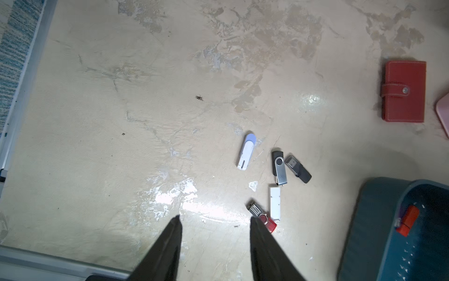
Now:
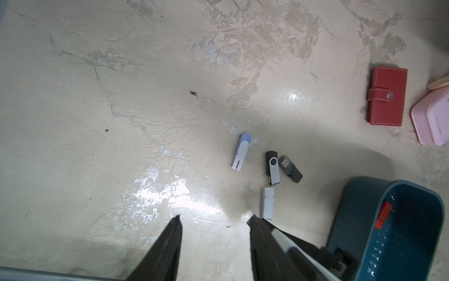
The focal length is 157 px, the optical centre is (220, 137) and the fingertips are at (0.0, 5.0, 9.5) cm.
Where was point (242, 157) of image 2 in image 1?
[247, 157]
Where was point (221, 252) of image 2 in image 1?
[229, 251]
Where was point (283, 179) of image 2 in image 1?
[291, 179]
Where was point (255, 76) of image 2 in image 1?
[258, 79]
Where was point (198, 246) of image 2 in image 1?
[207, 245]
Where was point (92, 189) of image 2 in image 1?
[111, 186]
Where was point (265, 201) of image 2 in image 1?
[271, 201]
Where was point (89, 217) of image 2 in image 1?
[108, 212]
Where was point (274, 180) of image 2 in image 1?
[281, 180]
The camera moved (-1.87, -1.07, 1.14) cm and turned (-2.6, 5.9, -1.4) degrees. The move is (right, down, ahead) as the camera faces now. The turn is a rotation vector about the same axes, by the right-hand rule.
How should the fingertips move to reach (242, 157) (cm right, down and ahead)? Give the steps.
In image 1: (247, 157)
Lens distortion: small
With the camera's turn undone = (247, 157) rotated by (2.6, -5.9, 1.4) degrees = (230, 150)
Disparity in x = 230 - 242 = -12 px
Pixels from centre = 230 - 220 = 10 px
Depth = (focal length · move right - pixels from centre · move ahead) / disparity = (157 · (-1.87) - 10 · 1.14) / (-12) = (-293.59 - 11.4) / (-12) = -304.99 / (-12) = 25.4 cm
Right of the camera = (x - centre x) · depth / focal length = (242 - 220) · 25.4 / 157 = 3.6 cm
Down from the camera = (y - centre y) · depth / focal length = (157 - 137) · 25.4 / 157 = 3.2 cm
Offset = (right, down, depth) - fingertips = (3.6, 3.2, 25.4) - (0.0, 5.0, 9.5) = (3.6, -1.8, 15.9) cm
Between the fingers? no
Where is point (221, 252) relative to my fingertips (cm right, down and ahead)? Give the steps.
In image 1: (229, 251)
Lens distortion: small, but non-square pixels can throw off triangulation
Depth by eye ≈ 26.5 cm
Right of the camera ≈ 0.2 cm
Down from the camera ≈ 18.2 cm
Offset = (right, down, depth) - fingertips = (0.2, 18.2, 26.5) - (0.0, 5.0, 9.5) = (0.2, 13.2, 17.0) cm
Between the fingers? no
